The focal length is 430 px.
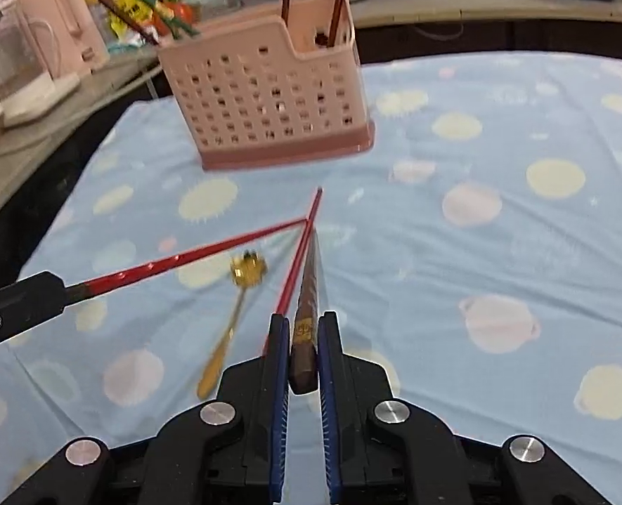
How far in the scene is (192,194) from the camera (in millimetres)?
423

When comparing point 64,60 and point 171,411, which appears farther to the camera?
point 64,60

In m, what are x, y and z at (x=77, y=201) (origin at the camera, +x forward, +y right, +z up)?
(0.484, -0.290, 0.059)

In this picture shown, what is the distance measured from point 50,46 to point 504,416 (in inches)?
34.59

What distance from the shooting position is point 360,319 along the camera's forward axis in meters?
0.272

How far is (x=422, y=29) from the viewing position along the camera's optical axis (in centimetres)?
71.3

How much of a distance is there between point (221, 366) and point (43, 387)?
6.15 inches

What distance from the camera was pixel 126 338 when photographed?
0.998 ft

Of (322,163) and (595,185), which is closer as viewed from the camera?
(595,185)

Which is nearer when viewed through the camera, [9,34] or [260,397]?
[260,397]

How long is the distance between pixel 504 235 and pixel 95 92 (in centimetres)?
63.3

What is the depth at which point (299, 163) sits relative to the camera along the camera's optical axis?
1.364 feet

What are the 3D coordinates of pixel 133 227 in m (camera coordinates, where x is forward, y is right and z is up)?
(0.411, -0.178, 0.024)

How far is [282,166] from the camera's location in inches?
16.49

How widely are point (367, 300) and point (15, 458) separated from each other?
0.929 feet

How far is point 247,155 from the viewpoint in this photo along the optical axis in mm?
432

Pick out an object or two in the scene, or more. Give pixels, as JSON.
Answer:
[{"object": "brown chopstick", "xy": [307, 305]}]

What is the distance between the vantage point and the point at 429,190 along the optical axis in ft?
1.122
